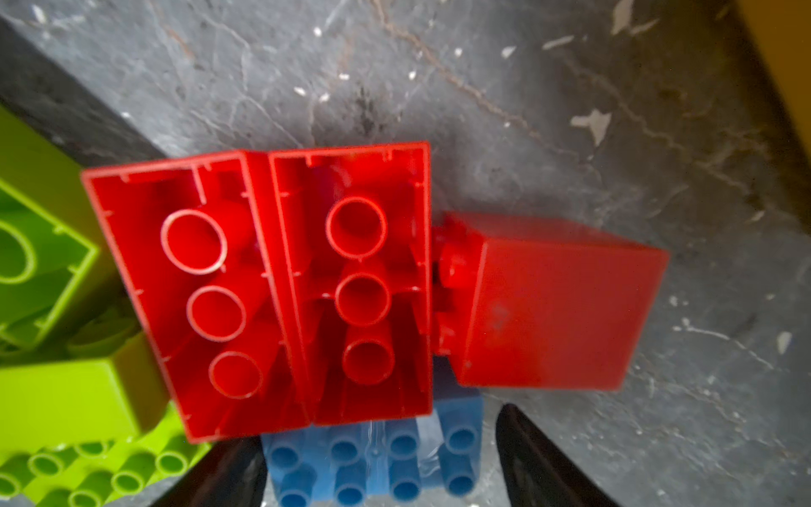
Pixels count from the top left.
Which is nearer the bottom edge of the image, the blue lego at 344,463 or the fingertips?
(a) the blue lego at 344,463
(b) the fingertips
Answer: a
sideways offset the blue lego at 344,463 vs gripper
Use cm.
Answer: Left: 1.1 cm
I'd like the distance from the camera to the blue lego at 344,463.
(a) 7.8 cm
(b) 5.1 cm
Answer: a
